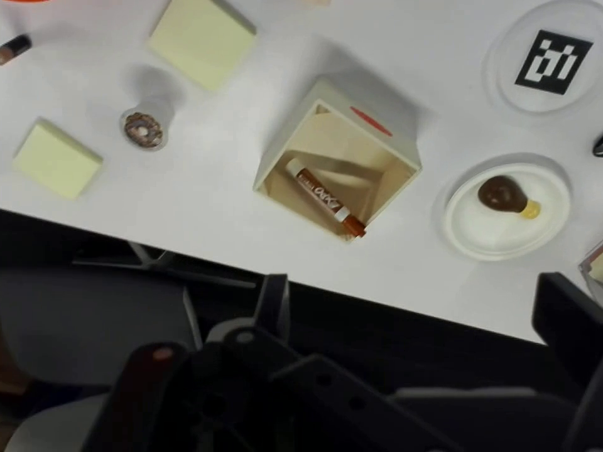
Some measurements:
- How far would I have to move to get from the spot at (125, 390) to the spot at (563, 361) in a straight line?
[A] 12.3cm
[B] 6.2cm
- [A] 12.3cm
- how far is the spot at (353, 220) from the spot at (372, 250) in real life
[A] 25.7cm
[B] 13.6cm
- [B] 13.6cm
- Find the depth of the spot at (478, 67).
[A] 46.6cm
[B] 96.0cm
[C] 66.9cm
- [A] 46.6cm
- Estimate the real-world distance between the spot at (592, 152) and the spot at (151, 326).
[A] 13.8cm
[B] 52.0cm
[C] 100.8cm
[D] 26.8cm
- [C] 100.8cm
